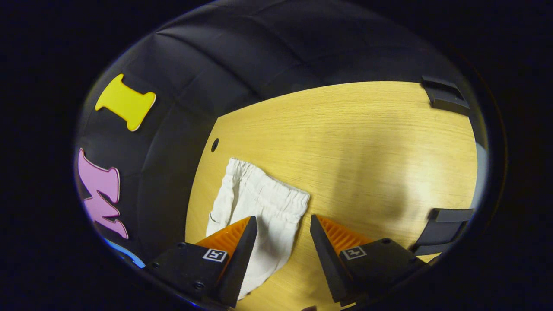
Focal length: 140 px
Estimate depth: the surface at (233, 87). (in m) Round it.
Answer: About 0.56 m
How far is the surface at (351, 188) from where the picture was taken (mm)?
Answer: About 131 mm
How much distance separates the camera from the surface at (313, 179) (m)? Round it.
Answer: About 0.17 m
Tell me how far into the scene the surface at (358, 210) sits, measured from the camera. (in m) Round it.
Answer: About 0.12 m
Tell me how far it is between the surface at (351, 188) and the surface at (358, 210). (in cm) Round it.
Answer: About 3 cm
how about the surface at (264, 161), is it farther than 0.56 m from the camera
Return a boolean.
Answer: False
